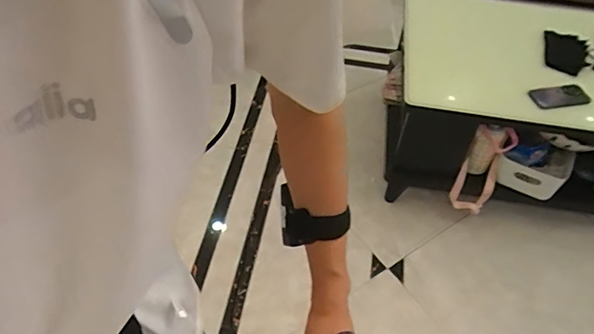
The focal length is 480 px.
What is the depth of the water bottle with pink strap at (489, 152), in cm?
149.1
